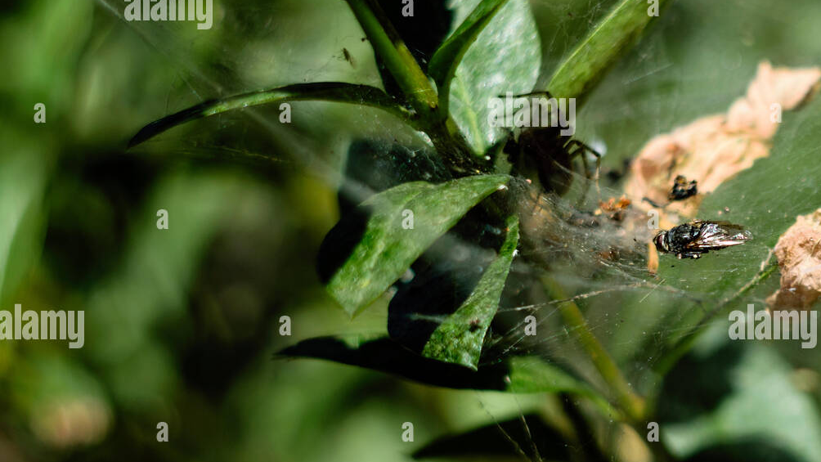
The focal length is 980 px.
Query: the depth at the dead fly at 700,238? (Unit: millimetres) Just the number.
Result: 92
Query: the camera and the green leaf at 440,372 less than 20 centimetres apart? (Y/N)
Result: Y
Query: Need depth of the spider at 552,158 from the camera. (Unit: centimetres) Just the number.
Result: 8.5
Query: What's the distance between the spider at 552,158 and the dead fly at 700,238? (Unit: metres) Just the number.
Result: 0.018
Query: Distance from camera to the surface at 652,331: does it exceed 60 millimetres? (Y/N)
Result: Y
